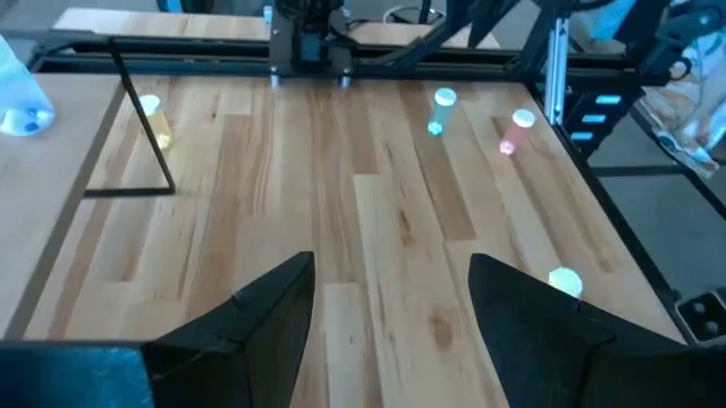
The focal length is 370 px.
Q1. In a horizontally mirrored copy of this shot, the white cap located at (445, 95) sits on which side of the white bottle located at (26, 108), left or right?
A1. Left.

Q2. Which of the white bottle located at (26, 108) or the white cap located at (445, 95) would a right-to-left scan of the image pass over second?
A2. The white bottle.

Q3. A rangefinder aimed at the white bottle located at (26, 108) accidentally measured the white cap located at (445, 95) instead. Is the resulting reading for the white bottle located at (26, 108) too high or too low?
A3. Too high.

